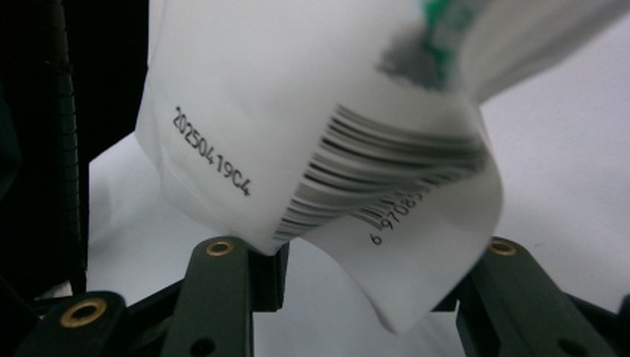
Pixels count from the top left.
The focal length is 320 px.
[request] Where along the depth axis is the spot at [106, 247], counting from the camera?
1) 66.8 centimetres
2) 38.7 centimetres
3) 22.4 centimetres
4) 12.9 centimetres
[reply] 3
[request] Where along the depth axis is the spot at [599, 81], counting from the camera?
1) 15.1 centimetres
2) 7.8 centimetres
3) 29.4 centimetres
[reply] 1
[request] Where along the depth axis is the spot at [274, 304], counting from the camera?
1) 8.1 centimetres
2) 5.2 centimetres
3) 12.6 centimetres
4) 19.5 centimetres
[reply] 1
